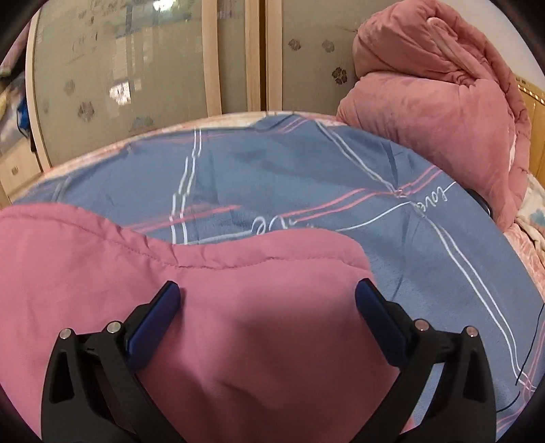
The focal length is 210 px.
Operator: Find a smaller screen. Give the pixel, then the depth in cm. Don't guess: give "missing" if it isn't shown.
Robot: missing
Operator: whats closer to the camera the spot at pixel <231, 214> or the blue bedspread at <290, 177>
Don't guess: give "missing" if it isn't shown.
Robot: spot at pixel <231, 214>
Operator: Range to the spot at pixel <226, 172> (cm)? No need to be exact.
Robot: 32
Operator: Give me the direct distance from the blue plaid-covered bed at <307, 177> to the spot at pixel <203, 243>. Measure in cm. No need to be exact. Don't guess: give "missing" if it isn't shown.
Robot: 18
